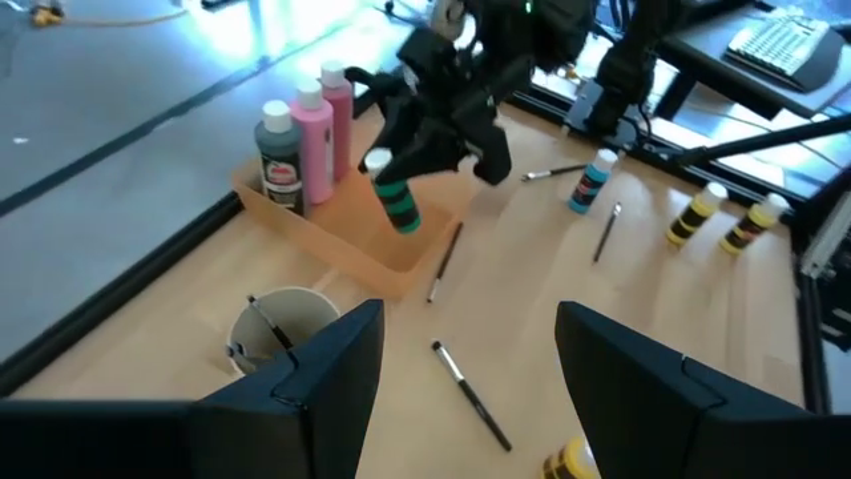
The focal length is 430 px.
Q1. Determine the left-right offset of the white cap seen at [275, 111] from the fingertips. [cm] Round it. Answer in JSON. Count right as positive.
A1. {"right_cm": -17}

Q2. Relative to the gripper, is the cup on the left? Answer in JSON.
A2. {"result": true}

Q3. What is the remaining forward travel for the fingers to reach the white cap seen at [275, 111] (cm)? Round it. Answer in JSON.
A3. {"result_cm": 35}

Q4. How far must the jaws travel forward to reach the level of the cup (cm)? Round it. Answer in JSON.
A4. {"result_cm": 23}

